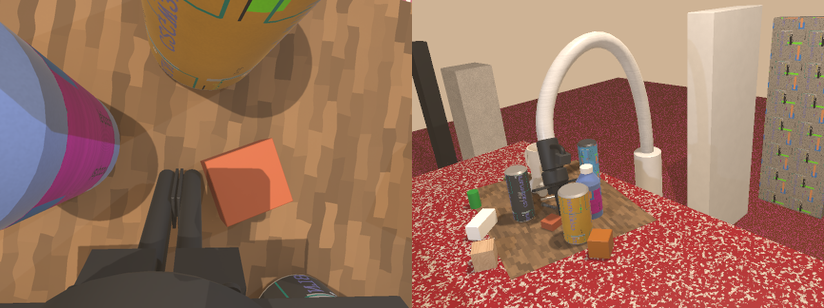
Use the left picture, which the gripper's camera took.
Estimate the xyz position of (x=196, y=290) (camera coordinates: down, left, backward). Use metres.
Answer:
(0.025, 0.002, -0.048)

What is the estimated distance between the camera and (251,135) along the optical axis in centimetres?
15.6

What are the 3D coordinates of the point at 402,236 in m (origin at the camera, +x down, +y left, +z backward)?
(0.054, -0.128, -0.171)

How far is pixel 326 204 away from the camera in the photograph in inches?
6.41

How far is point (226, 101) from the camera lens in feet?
0.505

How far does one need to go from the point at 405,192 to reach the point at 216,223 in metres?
0.127

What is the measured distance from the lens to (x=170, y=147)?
149 mm

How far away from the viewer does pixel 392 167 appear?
170 mm

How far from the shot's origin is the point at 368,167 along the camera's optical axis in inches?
6.58

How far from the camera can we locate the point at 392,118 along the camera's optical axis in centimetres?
17.0

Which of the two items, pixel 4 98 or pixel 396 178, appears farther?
pixel 396 178

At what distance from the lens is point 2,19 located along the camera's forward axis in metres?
0.136

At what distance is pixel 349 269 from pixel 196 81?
0.487 feet

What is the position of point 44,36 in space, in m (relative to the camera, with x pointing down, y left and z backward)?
(-0.063, 0.086, -0.139)

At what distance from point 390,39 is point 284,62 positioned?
7.5cm

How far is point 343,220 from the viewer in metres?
0.164

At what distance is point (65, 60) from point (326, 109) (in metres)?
0.154

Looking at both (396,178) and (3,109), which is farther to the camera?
(396,178)

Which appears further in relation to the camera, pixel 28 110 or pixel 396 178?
pixel 396 178

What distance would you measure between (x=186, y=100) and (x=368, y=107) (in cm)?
11.6

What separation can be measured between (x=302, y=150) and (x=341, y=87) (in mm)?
47
